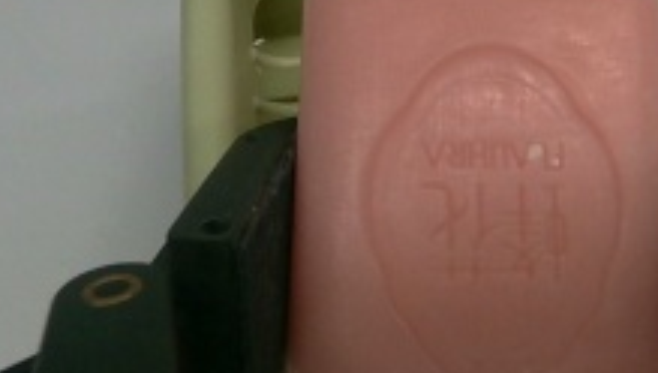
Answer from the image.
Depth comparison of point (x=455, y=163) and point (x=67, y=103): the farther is point (x=67, y=103).
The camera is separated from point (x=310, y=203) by 7.9cm.
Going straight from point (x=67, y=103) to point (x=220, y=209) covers 8.6cm.
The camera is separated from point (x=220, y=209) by 7.4cm.
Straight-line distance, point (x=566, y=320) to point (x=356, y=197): 2.7cm.
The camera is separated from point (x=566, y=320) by 7.1cm.
